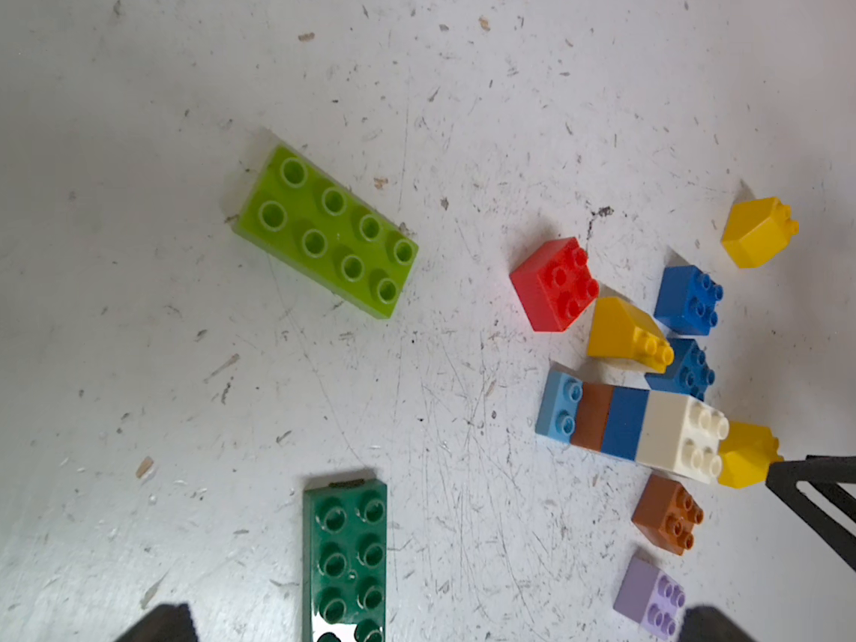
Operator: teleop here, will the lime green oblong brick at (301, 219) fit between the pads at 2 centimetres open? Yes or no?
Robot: no
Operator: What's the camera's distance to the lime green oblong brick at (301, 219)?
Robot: 17.5 centimetres
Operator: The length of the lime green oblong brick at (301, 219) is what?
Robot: 6.3 centimetres
